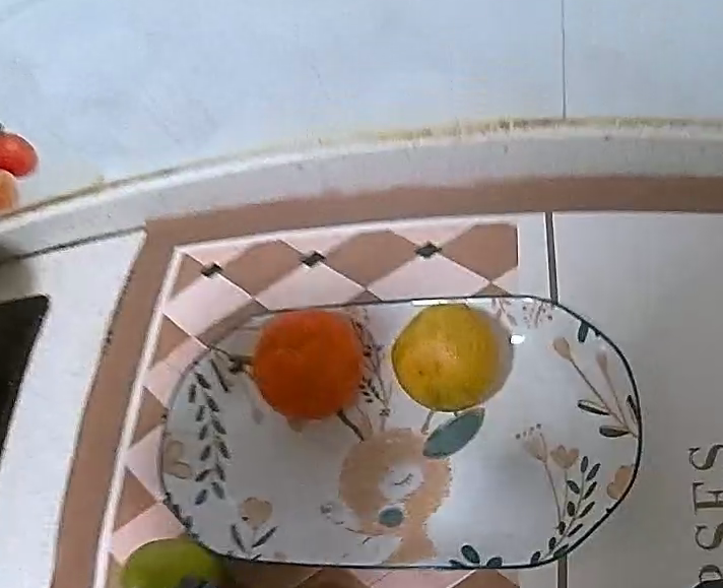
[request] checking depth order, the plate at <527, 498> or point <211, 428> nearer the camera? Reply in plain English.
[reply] Comparing the plate at <527, 498> and point <211, 428>, the smaller distance from the camera belongs to the plate at <527, 498>.
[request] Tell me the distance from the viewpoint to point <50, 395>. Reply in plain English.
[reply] Point <50, 395> is at a depth of 45cm.
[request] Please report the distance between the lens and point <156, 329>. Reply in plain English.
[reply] The distance between the lens and point <156, 329> is 45cm.
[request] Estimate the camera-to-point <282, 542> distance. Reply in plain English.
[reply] From where the picture was taken, point <282, 542> is about 32cm away.
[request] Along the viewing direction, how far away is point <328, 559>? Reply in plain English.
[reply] The estimated depth of point <328, 559> from the camera is 30cm.
